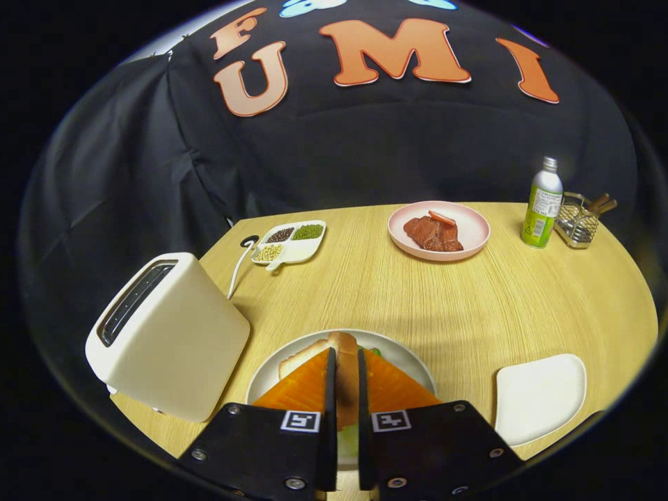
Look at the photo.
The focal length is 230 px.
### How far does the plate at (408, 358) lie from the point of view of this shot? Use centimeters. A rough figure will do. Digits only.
20

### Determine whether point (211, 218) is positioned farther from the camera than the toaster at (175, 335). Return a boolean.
true

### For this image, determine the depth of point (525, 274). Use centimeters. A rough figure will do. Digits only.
28

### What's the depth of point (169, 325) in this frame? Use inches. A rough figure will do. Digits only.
7

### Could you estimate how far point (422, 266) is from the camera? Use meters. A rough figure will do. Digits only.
0.36

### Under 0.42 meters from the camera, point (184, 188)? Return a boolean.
false

